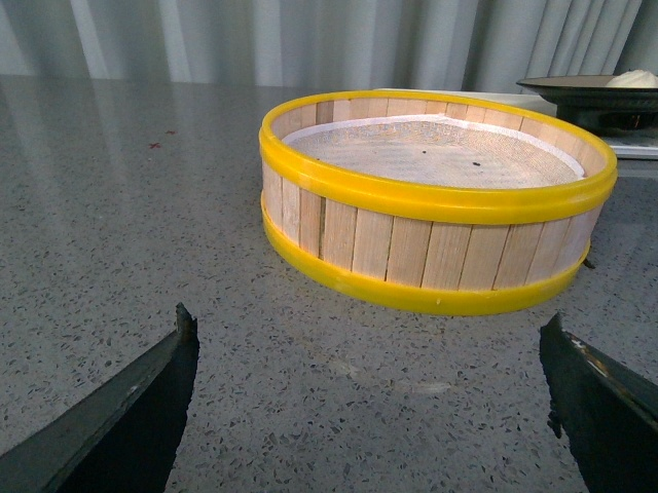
For the spot at pixel column 613, row 279 and the spot at pixel column 200, row 333, whose distance to the camera is larger?
A: the spot at pixel column 613, row 279
B: the spot at pixel column 200, row 333
A: the spot at pixel column 613, row 279

Give the depth of the spot at pixel column 292, row 297 relative to the camera.
A: 10.8 cm
B: 21.4 cm
B: 21.4 cm

The spot at pixel column 142, row 182 is how far from the camera?
A: 33.0 cm
B: 142.5 cm
C: 68.6 cm
D: 15.9 cm
A: 33.0 cm

Please tell me whether the spot at pixel column 282, row 182 or the spot at pixel column 344, row 389 is farther from the camera.
A: the spot at pixel column 344, row 389
B: the spot at pixel column 282, row 182
B: the spot at pixel column 282, row 182

Please compute the straight-line distance between the spot at pixel column 78, row 234 and the spot at pixel column 200, row 333.
A: 13.1 cm
B: 8.2 cm
A: 13.1 cm

